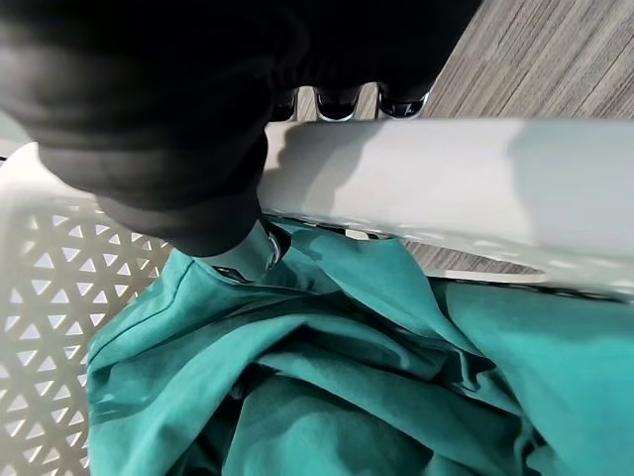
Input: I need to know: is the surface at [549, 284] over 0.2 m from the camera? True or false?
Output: False.
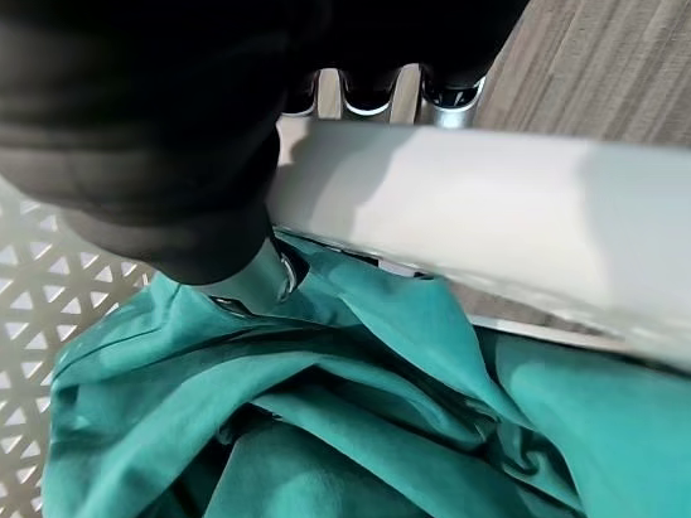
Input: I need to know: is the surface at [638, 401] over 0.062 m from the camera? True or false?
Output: True.
